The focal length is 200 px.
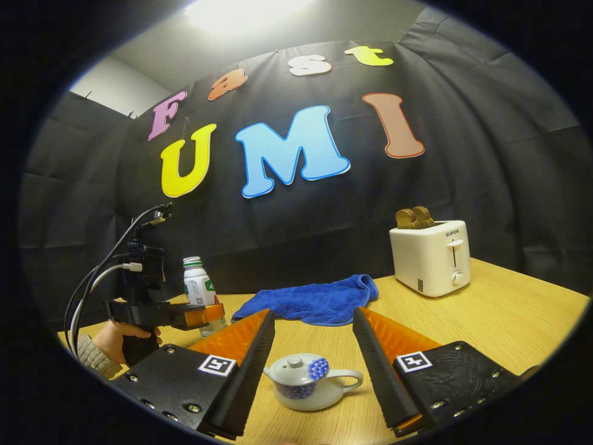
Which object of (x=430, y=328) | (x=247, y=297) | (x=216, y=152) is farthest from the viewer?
(x=216, y=152)

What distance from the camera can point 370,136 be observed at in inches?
22.96

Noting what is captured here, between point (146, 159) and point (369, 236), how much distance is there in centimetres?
117.9

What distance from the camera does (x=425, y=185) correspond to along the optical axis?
21.38 inches

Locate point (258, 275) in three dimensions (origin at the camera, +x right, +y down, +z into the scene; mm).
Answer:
(-138, 214, 679)

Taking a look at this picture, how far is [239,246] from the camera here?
0.69 m

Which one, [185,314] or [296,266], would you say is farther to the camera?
[296,266]

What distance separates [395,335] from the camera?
0.284ft

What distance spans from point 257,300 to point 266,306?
7.8 cm

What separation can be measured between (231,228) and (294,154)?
1.220 ft

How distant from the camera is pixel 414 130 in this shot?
545mm

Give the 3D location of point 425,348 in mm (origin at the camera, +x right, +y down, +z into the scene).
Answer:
(66, 73, 65)

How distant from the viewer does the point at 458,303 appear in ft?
0.83

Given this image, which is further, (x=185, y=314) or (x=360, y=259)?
(x=360, y=259)

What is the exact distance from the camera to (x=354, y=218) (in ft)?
1.97

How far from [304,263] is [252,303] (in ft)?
0.74

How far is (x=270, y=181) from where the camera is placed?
2.180 ft

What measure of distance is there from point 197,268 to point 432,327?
44.3 centimetres

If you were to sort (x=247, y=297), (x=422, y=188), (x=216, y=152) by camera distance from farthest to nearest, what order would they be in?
1. (x=216, y=152)
2. (x=247, y=297)
3. (x=422, y=188)

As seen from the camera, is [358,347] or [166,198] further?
[166,198]

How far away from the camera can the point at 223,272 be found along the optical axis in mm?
714

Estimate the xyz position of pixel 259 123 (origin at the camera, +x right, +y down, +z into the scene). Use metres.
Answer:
(-0.147, -0.436, 0.677)

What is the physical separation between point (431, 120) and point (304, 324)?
865 millimetres
